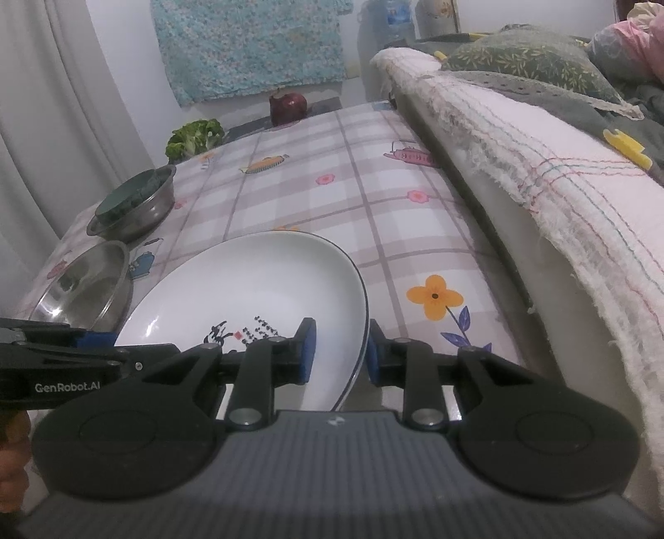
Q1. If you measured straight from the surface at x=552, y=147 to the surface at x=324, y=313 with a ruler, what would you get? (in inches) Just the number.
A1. 8.3

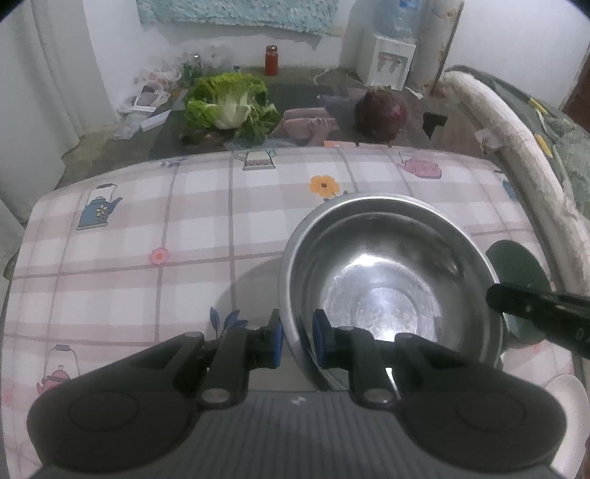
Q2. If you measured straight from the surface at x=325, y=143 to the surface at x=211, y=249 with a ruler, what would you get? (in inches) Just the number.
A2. 11.5

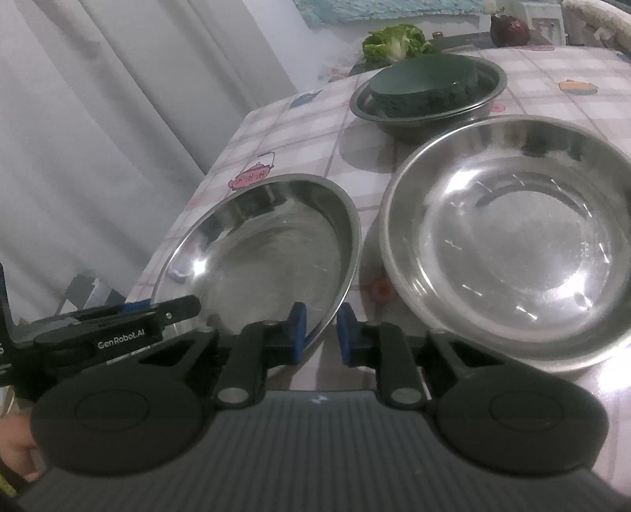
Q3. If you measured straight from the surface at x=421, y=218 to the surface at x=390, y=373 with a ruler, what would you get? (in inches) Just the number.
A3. 5.8

